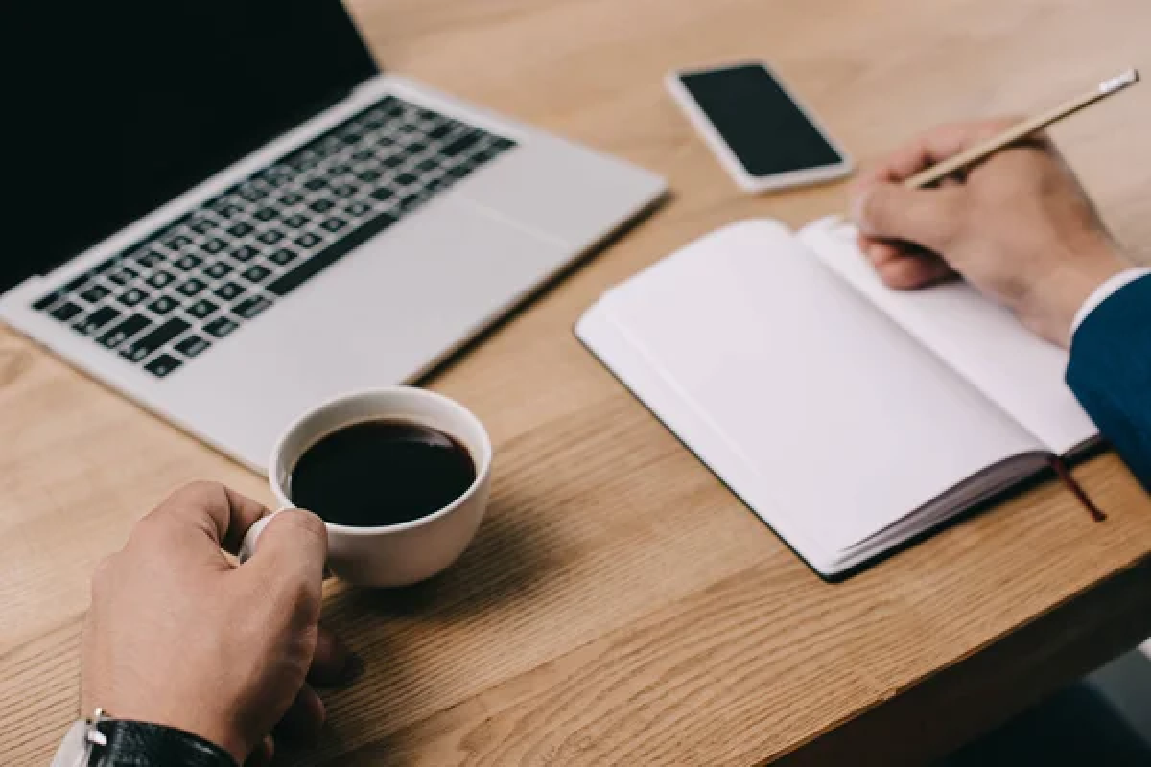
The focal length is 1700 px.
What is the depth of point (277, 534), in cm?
66.5
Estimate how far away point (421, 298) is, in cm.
84.6
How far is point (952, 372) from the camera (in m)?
0.80
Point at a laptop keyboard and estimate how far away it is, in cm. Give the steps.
Location: (267, 234)
Edge pixels: (83, 334), (474, 127)
Size in the image = sqrt((474 - 83)**2 + (334 - 127)**2) = 442 px
Actual size ~ 22.9 cm
Depth = focal length * actual size / size in the image = 1700 * 22.9 / 442 = 88.1 cm
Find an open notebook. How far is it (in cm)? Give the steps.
Location: (837, 384)
Edge pixels: (587, 311), (1075, 453)
Size in the image = sqrt((1075 - 587)**2 + (453 - 311)**2) = 508 px
Actual size ~ 23.7 cm
Depth = focal length * actual size / size in the image = 1700 * 23.7 / 508 = 79.3 cm
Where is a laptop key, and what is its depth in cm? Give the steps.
Location: (328, 255)
Edge pixels: (269, 292), (392, 215)
Size in the image = sqrt((392 - 269)**2 + (292 - 215)**2) = 145 px
Actual size ~ 7.3 cm
Depth = focal length * actual size / size in the image = 1700 * 7.3 / 145 = 85.6 cm
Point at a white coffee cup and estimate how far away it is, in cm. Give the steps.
Location: (403, 537)
Edge pixels: (277, 445), (478, 524)
Size in the image = sqrt((478 - 277)**2 + (524 - 445)**2) = 216 px
Actual size ~ 8.9 cm
Depth = focal length * actual size / size in the image = 1700 * 8.9 / 216 = 70.0 cm
